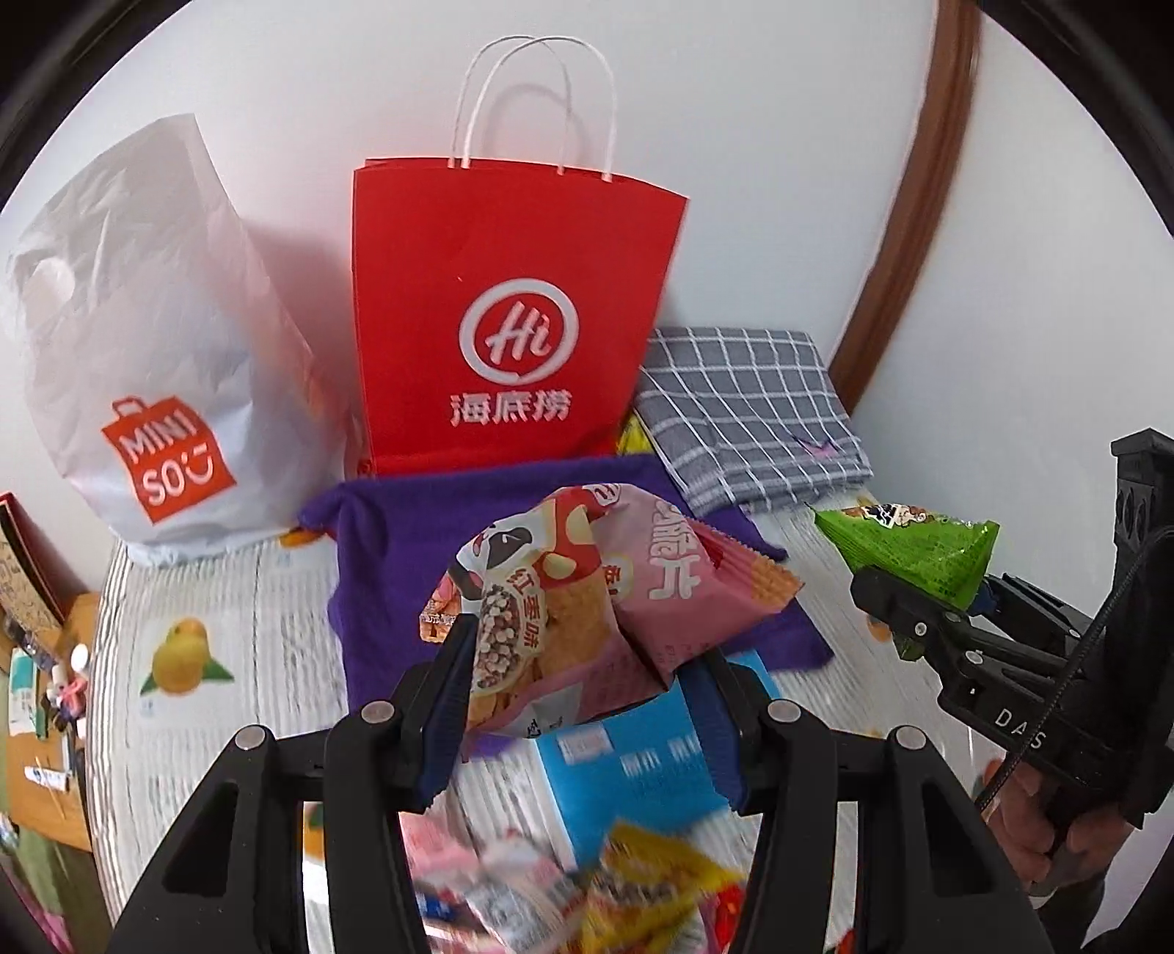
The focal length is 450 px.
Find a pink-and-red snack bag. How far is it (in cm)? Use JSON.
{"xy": [593, 591], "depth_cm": 9.7}
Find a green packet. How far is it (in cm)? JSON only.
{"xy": [939, 555], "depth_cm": 13.2}
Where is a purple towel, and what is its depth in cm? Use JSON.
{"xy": [401, 531], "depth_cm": 34.0}
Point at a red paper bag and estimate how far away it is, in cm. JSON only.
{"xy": [507, 286], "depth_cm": 26.4}
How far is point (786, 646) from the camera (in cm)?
30.6
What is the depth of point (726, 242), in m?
0.425
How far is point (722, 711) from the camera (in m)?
0.076
